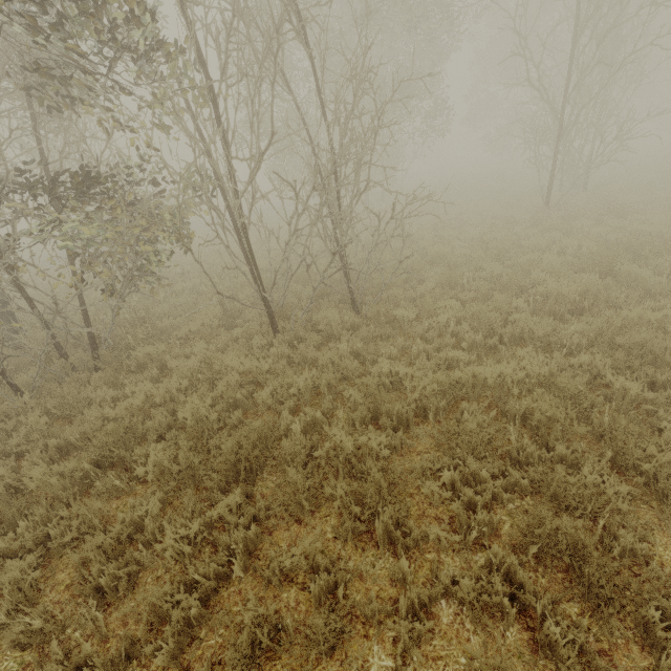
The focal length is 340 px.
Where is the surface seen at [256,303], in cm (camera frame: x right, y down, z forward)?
(-227, -92, 962)

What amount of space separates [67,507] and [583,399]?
22.2 feet

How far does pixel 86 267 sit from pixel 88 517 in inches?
178

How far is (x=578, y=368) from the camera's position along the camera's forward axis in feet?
16.5

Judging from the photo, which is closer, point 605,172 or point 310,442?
point 310,442

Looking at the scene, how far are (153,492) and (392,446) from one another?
315 centimetres

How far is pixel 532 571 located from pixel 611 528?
84cm

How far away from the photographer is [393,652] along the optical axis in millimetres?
2680

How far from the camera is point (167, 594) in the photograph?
301cm

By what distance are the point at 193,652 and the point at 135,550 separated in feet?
4.63

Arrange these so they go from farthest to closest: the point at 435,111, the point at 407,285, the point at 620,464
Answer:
the point at 435,111, the point at 407,285, the point at 620,464

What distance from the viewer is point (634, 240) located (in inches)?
357

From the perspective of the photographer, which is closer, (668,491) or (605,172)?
(668,491)

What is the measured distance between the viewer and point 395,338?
6746 mm

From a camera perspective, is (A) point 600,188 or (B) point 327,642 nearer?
(B) point 327,642

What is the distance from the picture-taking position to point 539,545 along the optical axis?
9.62ft

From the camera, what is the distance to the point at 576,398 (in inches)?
166

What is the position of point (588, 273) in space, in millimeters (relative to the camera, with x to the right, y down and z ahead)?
(5719, -1409, 7578)

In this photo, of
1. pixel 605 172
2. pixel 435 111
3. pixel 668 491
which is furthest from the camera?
pixel 605 172

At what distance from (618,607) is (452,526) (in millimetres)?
1327

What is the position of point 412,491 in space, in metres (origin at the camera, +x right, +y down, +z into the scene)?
(0.90, 1.81, 3.90)

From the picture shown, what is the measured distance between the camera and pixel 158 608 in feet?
9.84

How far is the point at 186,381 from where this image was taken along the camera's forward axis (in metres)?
5.79
